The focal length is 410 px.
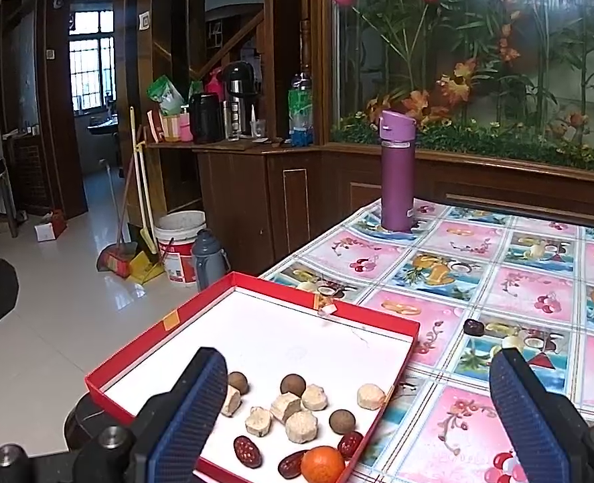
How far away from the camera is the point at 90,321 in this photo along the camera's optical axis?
6.084 ft

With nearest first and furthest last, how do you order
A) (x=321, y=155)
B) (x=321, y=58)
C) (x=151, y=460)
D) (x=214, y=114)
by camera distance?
(x=151, y=460), (x=321, y=58), (x=321, y=155), (x=214, y=114)

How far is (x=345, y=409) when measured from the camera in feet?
1.11

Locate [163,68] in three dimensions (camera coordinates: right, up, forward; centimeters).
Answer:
(-77.3, 95.0, 208.0)

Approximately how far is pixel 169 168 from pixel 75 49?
3975mm

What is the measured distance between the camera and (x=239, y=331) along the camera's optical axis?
478mm

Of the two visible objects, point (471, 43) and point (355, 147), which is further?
point (355, 147)

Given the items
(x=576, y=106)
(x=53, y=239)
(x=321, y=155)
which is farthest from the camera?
(x=53, y=239)

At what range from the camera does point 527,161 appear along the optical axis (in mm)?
1324

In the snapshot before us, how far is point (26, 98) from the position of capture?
11.568 feet

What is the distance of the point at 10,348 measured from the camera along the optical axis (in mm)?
1621

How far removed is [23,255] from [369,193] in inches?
104.40

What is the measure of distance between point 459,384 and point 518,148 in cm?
129.2

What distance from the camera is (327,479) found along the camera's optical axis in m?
0.27

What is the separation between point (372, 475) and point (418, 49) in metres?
1.53

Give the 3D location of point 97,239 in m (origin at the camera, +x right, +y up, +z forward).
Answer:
(-1.534, 0.017, 2.897)

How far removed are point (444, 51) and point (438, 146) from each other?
38.0 centimetres

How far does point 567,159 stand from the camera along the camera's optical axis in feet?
4.12

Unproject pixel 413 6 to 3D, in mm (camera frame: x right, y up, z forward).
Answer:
(423, 918, 1373)

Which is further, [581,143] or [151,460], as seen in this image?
[581,143]

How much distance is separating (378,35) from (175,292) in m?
1.56

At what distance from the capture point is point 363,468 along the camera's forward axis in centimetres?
29.9

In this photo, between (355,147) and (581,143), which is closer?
(581,143)
